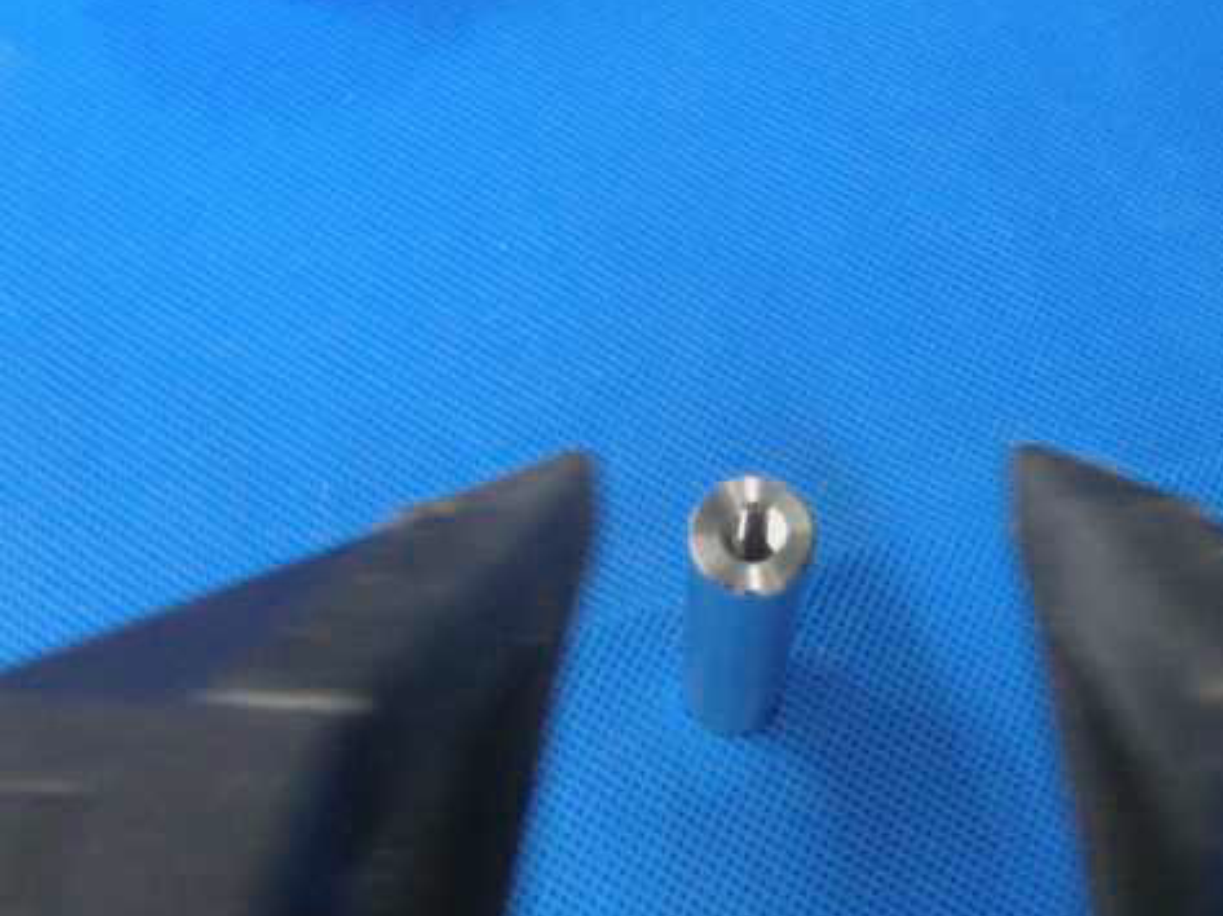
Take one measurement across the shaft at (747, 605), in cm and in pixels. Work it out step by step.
Physical size ≈ 1.1 cm
Endpoints: (686, 603), (795, 607)
Size in the image = √((795 - 686)² + (607 - 603)²) = 109 px
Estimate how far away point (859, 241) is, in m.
0.227
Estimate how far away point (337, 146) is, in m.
0.228
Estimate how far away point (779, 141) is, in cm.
23.5
